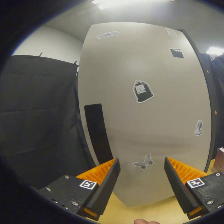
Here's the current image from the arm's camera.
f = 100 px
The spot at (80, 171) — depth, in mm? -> 868 mm from the camera.
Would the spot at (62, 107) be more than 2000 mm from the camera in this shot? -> no
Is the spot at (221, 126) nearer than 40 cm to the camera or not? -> no
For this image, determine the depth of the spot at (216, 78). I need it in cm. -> It's roughly 62.3 cm from the lens.
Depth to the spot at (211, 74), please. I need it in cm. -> The camera is 68.1 cm from the spot at (211, 74).
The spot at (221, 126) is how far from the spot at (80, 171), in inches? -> Roughly 63.4 in.
